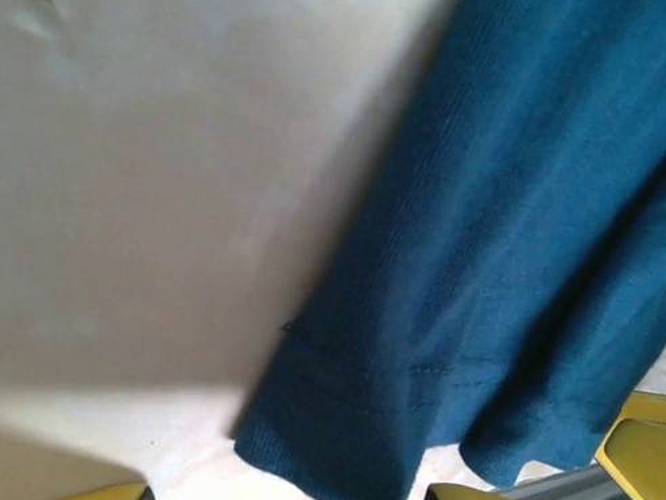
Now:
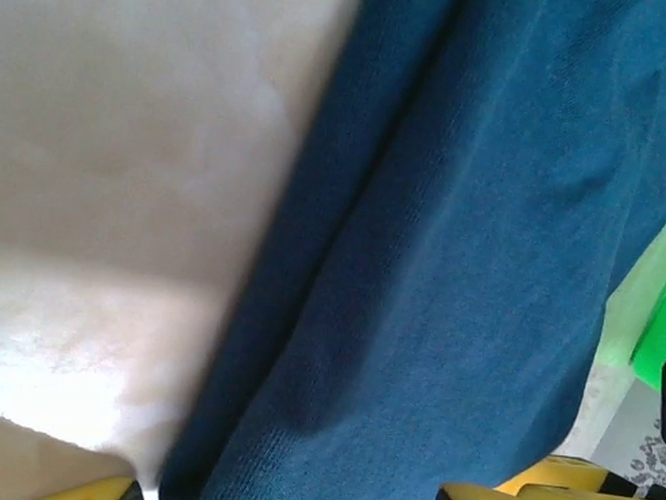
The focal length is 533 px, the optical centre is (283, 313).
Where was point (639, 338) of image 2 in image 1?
out of view
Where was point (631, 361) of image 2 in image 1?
out of view
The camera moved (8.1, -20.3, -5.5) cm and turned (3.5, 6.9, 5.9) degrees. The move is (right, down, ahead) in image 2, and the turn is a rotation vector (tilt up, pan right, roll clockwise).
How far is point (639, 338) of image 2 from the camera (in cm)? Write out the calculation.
Same point in image 1: out of view, so can't triangulate
Depth ≈ 49.8 cm
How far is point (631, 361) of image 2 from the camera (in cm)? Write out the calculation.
Same point in image 1: out of view, so can't triangulate
Depth ≈ 50.9 cm
